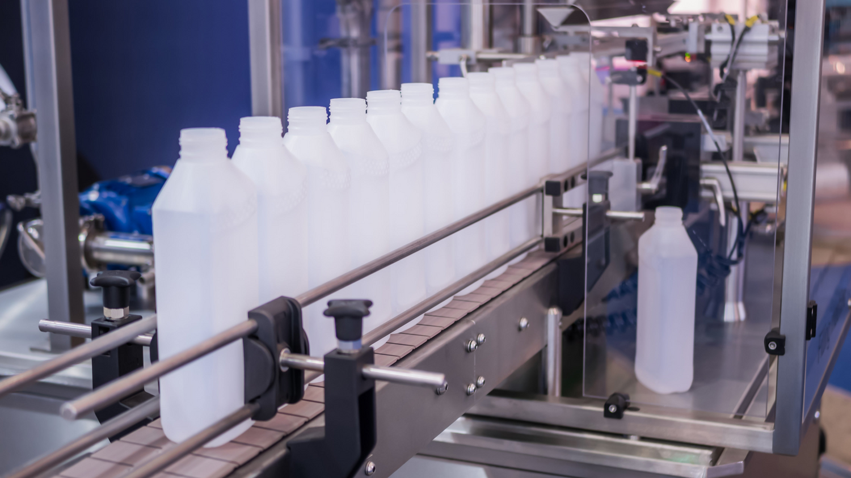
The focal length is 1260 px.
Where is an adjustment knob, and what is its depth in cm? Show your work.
Position in the image: (348, 321)
Edges: (348, 299), (349, 350)
Apparent size = sqrt((349 - 348)**2 + (350 - 299)**2) = 51 px
Real size ~ 3.9 cm
Depth = focal length * real size / apparent size = 1260 * 3.9 / 51 = 96.4 cm
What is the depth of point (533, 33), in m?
1.730
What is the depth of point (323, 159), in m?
1.084
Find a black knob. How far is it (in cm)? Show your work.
Position in the image: (116, 287)
Edges: (92, 286), (141, 275)
Apparent size = sqrt((141 - 92)**2 + (286 - 275)**2) = 50 px
Real size ~ 4.3 cm
Depth = focal length * real size / apparent size = 1260 * 4.3 / 50 = 108.4 cm
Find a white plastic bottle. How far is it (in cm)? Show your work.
Position in the image: (202, 280)
Edges: (207, 127), (207, 444)
Apparent size = 444 - 127 = 317 px
Real size ~ 24.8 cm
Depth = focal length * real size / apparent size = 1260 * 24.8 / 317 = 98.6 cm
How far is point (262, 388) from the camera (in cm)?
99.8
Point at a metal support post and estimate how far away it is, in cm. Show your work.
Position in the image: (740, 117)
Edges: (737, 161), (742, 70)
Apparent size = sqrt((742 - 737)**2 + (161 - 70)**2) = 91 px
Real size ~ 11.7 cm
Depth = focal length * real size / apparent size = 1260 * 11.7 / 91 = 162.0 cm
